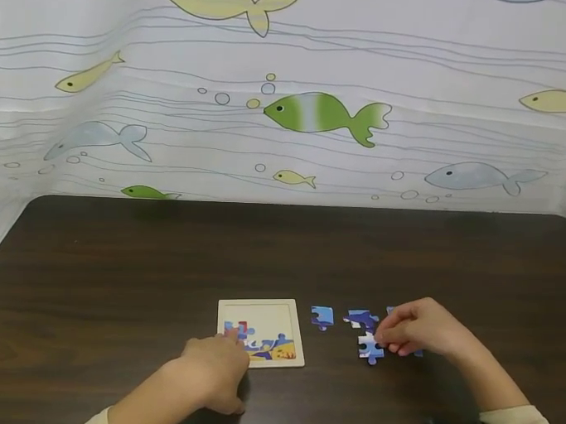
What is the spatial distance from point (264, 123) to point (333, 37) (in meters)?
0.156

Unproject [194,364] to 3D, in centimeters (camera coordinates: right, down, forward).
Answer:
(-8.0, 15.3, 33.6)

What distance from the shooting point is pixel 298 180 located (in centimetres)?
63.3

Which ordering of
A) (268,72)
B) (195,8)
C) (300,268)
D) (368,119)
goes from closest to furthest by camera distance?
(195,8) < (268,72) < (368,119) < (300,268)

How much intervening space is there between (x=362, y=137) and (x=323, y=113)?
0.226 ft

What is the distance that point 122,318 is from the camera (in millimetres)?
493

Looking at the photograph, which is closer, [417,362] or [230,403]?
[230,403]

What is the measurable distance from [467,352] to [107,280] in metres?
0.473

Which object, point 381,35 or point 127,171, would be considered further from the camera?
point 127,171

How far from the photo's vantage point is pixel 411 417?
17.66 inches

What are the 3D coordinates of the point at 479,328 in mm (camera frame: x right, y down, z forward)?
(297, 196, 594)

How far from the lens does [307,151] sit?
595 mm

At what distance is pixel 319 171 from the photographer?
620 mm

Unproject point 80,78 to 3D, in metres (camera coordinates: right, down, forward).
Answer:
(-0.234, -0.172, 0.437)

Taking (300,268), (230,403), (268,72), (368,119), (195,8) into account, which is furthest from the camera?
(300,268)

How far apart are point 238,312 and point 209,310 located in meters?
0.041

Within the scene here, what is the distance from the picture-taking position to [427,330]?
1.467 ft

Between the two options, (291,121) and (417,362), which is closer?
(417,362)

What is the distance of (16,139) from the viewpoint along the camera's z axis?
0.482m

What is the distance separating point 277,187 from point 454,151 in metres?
0.270

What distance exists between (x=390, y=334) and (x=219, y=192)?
366 millimetres

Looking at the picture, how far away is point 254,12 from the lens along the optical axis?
42.7cm

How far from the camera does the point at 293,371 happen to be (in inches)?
18.46
